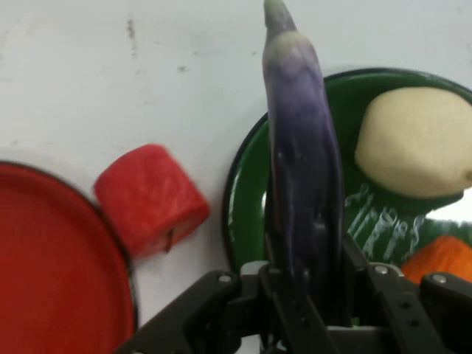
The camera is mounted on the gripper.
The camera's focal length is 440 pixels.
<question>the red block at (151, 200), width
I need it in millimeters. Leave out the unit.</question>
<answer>58</answer>
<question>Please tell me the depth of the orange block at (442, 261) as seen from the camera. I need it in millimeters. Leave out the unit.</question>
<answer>267</answer>
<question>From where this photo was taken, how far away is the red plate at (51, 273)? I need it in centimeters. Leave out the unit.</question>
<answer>32.5</answer>
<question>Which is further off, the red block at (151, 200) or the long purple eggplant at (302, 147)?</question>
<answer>red block</answer>
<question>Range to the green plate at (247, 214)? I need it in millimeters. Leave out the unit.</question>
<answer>308</answer>
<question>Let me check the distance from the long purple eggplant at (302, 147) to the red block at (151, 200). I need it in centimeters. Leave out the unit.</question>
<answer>14.5</answer>
